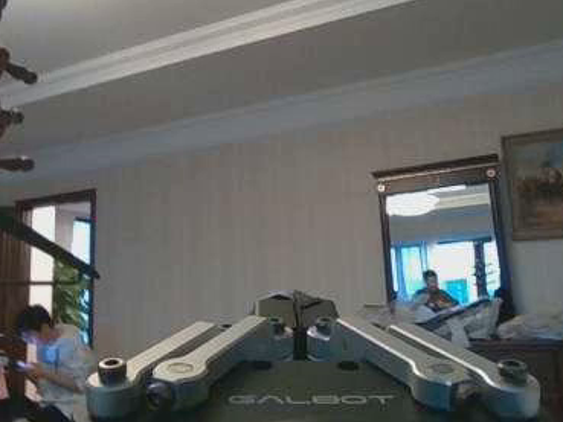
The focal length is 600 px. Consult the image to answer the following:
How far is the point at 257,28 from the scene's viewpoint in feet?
10.435

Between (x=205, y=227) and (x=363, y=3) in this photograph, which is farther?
(x=205, y=227)

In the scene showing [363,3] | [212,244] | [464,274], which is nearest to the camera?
[363,3]

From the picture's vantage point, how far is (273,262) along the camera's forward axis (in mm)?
4087

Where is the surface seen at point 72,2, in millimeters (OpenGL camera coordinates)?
(-1065, 1066, -2941)

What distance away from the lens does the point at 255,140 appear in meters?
4.269

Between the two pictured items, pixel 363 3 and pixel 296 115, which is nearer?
pixel 363 3

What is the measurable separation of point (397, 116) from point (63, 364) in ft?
8.464

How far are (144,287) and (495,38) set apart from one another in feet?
9.749

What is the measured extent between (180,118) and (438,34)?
79.82 inches

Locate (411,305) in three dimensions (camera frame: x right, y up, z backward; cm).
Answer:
(75.9, -55.2, -358.0)

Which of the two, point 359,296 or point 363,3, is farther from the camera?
point 359,296

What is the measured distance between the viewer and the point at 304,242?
400.1cm

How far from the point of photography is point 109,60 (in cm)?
361.2

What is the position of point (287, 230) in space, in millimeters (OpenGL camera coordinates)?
(39, -130, -4070)

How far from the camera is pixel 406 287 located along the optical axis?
3645mm

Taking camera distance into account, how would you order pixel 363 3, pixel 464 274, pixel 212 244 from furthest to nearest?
pixel 212 244 > pixel 464 274 > pixel 363 3

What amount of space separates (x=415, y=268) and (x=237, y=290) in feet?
4.105

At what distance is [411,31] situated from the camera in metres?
3.181

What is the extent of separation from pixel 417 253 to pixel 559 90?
1.245 m

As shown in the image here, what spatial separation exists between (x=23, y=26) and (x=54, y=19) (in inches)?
8.47

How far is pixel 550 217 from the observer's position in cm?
336.9

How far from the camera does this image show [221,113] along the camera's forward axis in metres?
4.405
